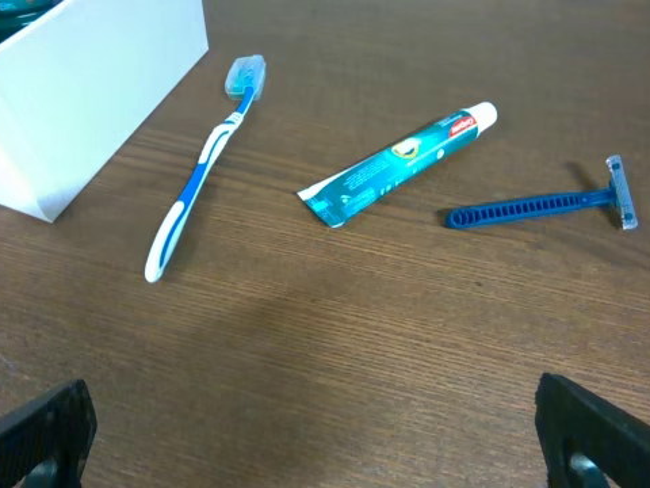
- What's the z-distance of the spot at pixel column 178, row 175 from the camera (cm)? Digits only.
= 26.7
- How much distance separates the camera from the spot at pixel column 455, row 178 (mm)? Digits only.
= 282
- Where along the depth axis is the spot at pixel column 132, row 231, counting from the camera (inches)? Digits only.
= 9.5
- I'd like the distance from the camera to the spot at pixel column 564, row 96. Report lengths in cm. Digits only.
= 34.0
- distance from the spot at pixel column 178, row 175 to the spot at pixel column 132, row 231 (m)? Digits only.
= 0.047
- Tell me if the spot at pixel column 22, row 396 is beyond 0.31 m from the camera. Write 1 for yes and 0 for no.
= 0
